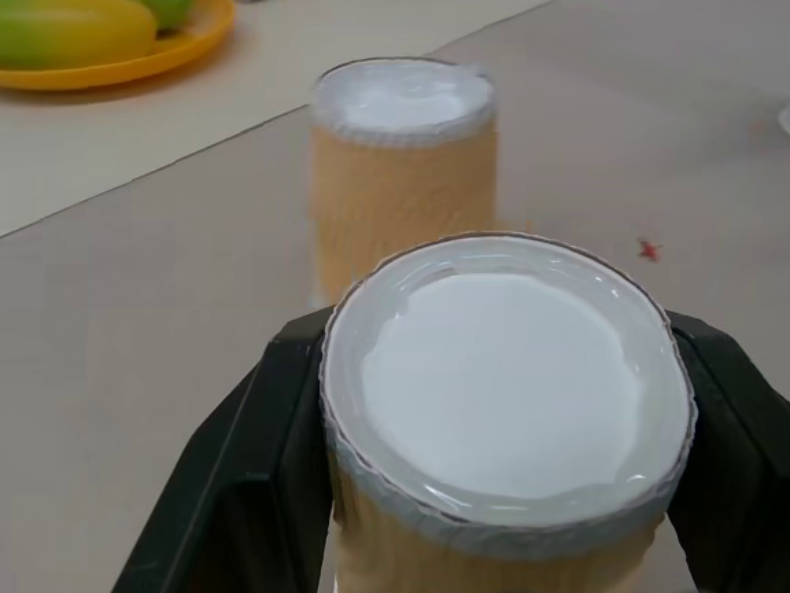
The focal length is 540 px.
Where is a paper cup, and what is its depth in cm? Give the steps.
Position in the image: (510, 405)
Edge pixels: (325, 421), (693, 421)
Size in the image = 693 - 325 = 368 px
Actual size: about 4.5 cm
Depth = focal length * actual size / size in the image = 540 * 4.5 / 368 = 6.6 cm
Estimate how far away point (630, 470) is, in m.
0.062
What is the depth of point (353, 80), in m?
0.157
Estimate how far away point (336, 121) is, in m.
0.141
